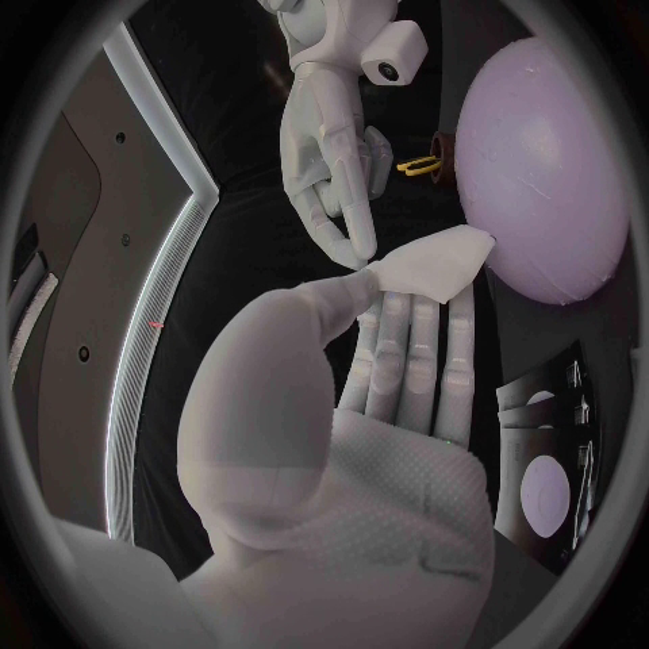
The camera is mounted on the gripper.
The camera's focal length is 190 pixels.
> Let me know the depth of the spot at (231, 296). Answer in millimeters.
About 832 millimeters
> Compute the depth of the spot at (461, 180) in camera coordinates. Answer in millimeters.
About 103 millimeters
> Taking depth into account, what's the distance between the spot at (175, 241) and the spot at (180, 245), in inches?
About 2.1 inches
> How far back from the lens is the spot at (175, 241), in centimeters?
About 99.3 centimeters
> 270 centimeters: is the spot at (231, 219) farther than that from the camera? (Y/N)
N
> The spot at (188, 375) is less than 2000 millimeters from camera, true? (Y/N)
Y
